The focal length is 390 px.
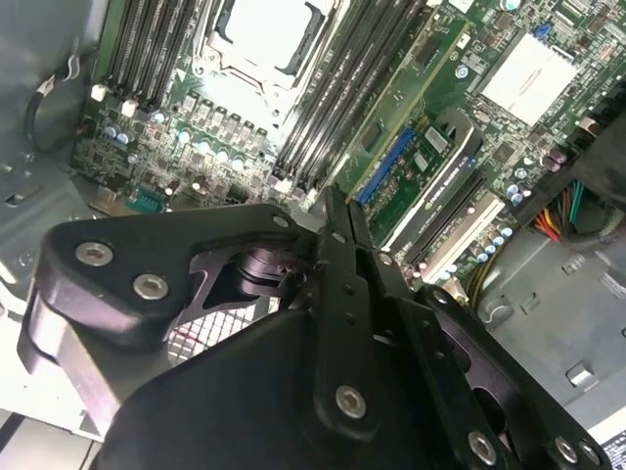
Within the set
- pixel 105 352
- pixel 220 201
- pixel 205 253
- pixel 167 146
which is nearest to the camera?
pixel 105 352

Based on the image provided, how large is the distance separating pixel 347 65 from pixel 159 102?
12.8 cm

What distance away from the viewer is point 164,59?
248 millimetres

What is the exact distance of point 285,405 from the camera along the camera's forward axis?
67 millimetres

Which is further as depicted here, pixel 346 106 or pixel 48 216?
pixel 346 106

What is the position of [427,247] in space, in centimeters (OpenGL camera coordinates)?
(9.2, -1.2, -30.7)

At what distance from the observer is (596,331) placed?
21.8 cm

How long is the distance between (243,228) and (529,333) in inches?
9.22

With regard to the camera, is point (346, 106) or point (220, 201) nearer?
point (346, 106)

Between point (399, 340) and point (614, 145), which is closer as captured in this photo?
point (399, 340)

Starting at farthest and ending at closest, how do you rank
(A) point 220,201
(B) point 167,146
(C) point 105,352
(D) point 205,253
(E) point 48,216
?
(A) point 220,201 → (B) point 167,146 → (E) point 48,216 → (D) point 205,253 → (C) point 105,352

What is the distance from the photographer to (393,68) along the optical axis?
0.807 feet

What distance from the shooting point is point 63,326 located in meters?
0.070

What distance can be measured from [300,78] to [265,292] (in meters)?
0.180

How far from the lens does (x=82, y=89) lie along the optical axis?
0.845 feet

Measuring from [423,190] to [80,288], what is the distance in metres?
0.183

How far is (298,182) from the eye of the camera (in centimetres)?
28.5

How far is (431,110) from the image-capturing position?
26.2 centimetres

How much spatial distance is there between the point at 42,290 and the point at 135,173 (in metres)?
0.244

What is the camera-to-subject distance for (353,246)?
0.129 meters

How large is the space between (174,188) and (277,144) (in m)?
0.086

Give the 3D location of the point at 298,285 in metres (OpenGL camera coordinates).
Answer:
(-0.004, -0.016, -0.118)

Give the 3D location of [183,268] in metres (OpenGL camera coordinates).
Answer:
(-0.027, -0.008, -0.081)
